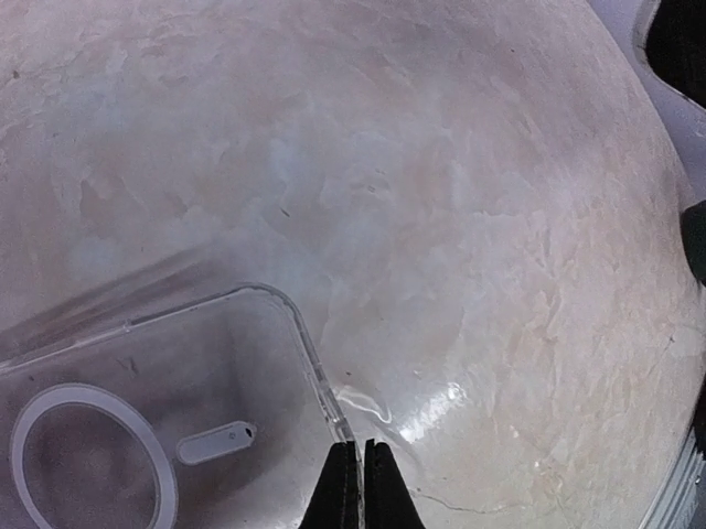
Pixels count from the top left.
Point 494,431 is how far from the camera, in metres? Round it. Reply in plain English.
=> The distance from the camera to point 494,431 is 0.15 m.
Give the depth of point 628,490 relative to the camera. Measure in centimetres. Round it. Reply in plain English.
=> Seen from the camera, point 628,490 lies at a depth of 19 cm.
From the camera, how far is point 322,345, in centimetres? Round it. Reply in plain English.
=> Relative to the camera, point 322,345 sits at a depth of 13 cm.
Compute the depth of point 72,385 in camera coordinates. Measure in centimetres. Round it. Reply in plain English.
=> The depth of point 72,385 is 10 cm.
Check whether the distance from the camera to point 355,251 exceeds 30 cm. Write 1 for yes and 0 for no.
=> 0
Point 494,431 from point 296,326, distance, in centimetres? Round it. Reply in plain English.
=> The distance separating point 494,431 and point 296,326 is roughly 10 cm.
